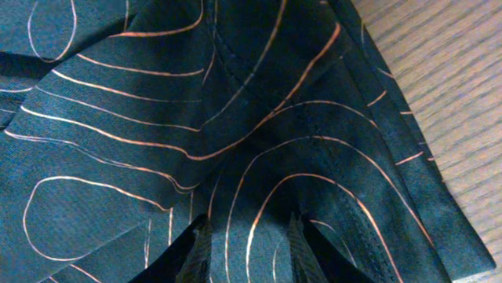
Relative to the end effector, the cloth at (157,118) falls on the left.
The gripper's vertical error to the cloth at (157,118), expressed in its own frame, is 4cm up.
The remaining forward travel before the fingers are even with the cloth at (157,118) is 1cm.
